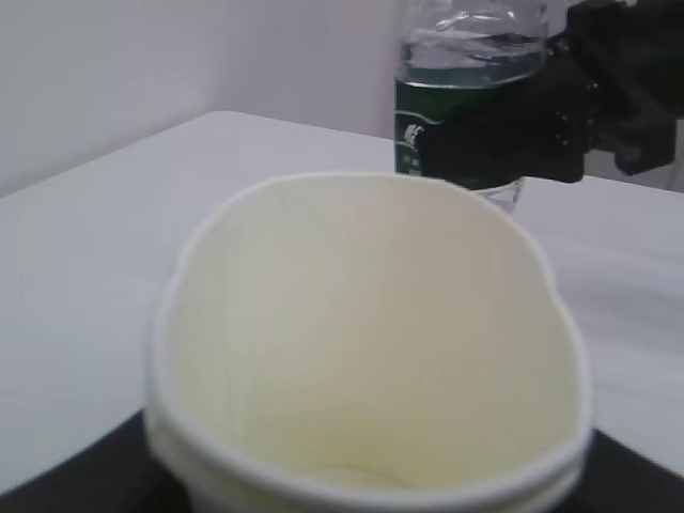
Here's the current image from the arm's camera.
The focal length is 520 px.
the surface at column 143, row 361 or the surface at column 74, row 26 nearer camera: the surface at column 143, row 361
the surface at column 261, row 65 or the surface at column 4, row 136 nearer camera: the surface at column 4, row 136
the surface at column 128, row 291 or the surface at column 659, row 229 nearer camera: the surface at column 128, row 291
